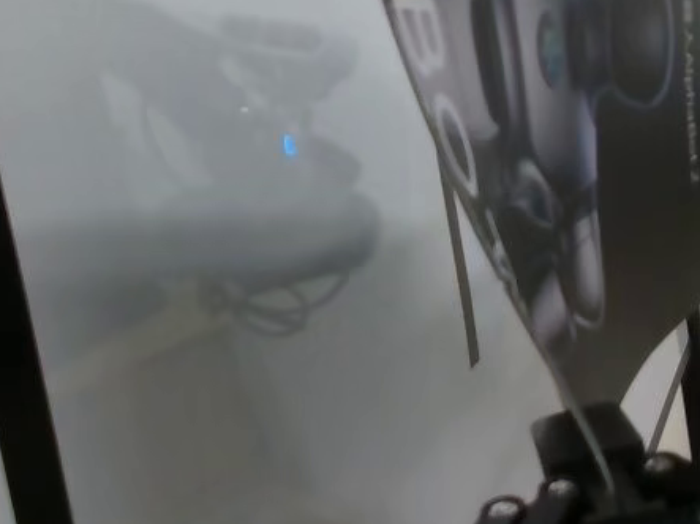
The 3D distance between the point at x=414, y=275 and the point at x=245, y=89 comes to 6.0 inches.
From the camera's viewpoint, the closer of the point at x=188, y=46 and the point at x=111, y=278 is the point at x=111, y=278.
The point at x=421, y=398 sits 16.8 inches from the camera.
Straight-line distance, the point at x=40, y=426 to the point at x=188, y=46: 4.9 inches.
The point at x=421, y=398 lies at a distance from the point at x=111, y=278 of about 8.5 inches.
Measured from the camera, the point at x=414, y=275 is 17.1 inches away.
